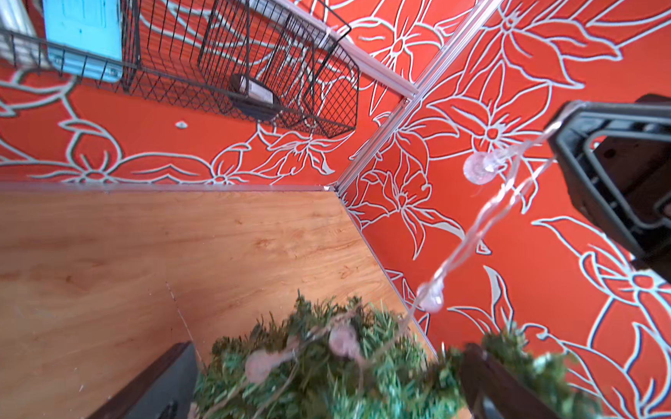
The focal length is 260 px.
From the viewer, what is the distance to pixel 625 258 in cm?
54.2

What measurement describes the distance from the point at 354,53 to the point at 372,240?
57.8 cm

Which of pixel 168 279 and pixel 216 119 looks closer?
pixel 168 279

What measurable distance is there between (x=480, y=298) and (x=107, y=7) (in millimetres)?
876

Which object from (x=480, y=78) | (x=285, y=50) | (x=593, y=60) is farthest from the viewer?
(x=480, y=78)

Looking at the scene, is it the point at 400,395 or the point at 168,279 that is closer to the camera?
the point at 400,395

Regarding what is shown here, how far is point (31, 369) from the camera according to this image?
11.57 inches

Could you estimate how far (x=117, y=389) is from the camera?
0.33 metres

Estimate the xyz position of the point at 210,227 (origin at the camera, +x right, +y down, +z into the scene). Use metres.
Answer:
(-0.266, 0.035, 0.548)

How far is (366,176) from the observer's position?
3.087 feet

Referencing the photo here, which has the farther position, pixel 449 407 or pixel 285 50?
pixel 285 50

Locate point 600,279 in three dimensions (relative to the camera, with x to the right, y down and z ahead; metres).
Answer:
(0.568, 0.142, 0.568)

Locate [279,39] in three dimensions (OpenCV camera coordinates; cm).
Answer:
(-9.9, -28.3, 45.9)

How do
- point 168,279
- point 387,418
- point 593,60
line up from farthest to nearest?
point 593,60, point 168,279, point 387,418

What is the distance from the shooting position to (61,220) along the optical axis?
0.40 m

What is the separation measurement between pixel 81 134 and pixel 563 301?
1.01 m

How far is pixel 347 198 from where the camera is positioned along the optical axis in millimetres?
1003

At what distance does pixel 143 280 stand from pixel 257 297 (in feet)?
0.64

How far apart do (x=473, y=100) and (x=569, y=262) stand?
432mm

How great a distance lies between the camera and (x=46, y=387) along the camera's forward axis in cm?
29.4

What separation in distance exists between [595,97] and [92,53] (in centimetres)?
83.6

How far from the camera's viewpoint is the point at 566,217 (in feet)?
1.96

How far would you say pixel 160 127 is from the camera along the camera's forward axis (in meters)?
0.47
